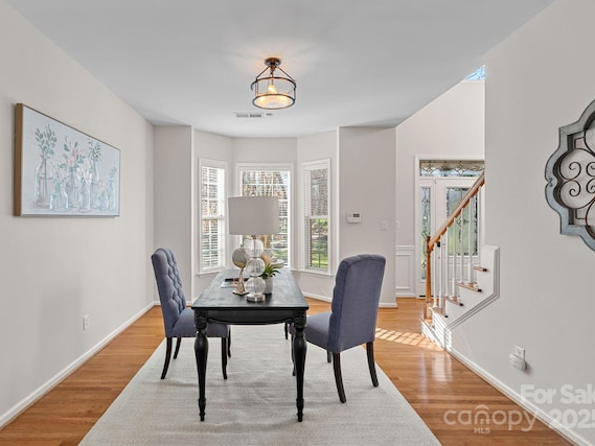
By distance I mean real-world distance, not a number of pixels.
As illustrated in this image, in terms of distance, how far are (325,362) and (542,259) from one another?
179 centimetres

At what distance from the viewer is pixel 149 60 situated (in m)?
2.87

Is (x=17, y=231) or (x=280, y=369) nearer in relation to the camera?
(x=17, y=231)

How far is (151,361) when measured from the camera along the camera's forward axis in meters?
3.02

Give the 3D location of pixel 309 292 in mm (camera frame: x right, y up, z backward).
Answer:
(179, -1090, -5541)

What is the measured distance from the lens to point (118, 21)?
230 cm

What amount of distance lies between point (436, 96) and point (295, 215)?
268 centimetres

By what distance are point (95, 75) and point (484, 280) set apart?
12.3 ft

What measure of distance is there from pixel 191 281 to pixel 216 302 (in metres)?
2.85

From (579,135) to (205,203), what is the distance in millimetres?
4383

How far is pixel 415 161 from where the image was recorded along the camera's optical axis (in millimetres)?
5535

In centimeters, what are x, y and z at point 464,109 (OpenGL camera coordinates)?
(259, 176, -553)

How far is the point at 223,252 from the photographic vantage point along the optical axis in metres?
5.47

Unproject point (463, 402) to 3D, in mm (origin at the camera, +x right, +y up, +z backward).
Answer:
(1114, -1205, -2398)

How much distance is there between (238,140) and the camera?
562 centimetres

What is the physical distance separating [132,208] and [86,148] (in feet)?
4.11

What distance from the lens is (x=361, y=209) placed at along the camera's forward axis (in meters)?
4.95

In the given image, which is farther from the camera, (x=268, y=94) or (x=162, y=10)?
(x=268, y=94)

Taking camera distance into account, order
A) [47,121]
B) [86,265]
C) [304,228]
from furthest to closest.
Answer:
[304,228] > [86,265] > [47,121]

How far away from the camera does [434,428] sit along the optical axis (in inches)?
83.0

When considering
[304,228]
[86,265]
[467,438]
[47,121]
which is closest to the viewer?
[467,438]

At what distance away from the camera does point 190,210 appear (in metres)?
4.86
